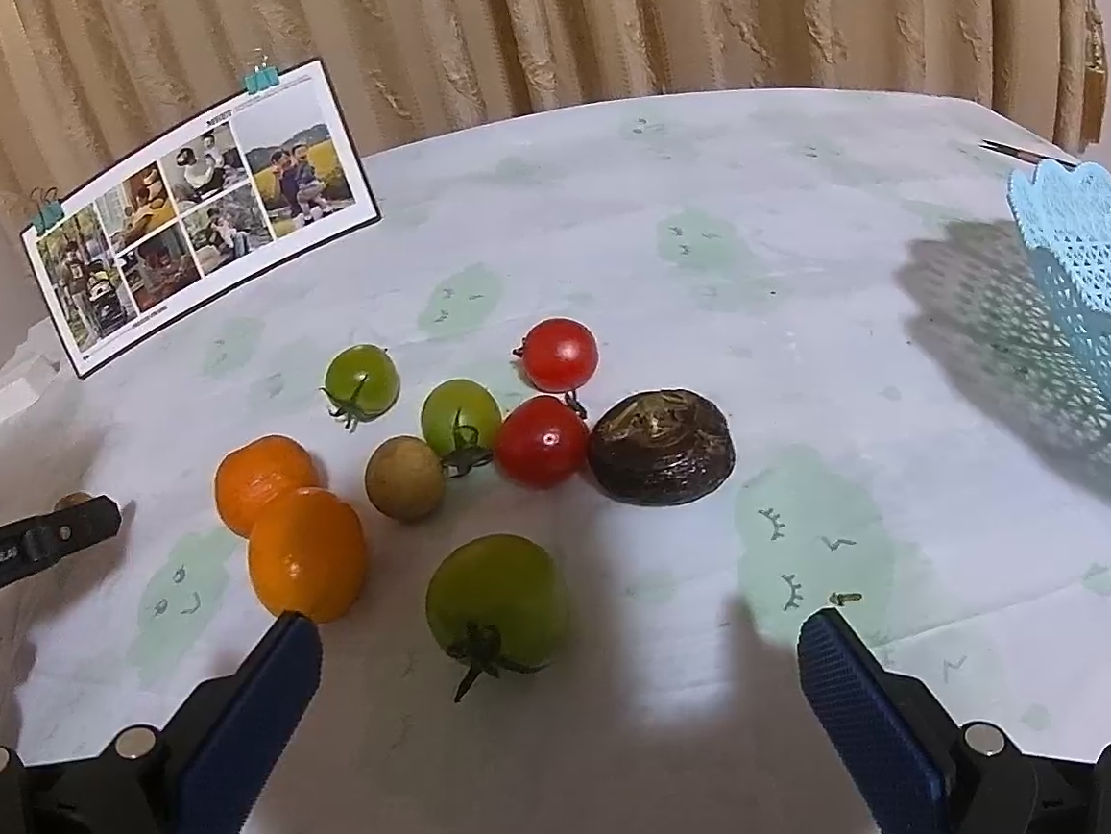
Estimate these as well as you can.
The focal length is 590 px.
[request] Check whether the width of the dark wrinkled fruit at <659, 448> is under 0.09 meters.
[reply] Yes.
[request] how wide the brown round fruit at <403, 478> is in m? Leave out the unit.
[reply] 0.025
[request] need width of the green tomato at <499, 595>
Measure in m. Leave out the unit.
[reply] 0.033
[request] Give an estimate of the distance between the green tomato at <499, 595> and the brown round fruit at <403, 478>. Measure in m. Leave out the unit.
[reply] 0.062
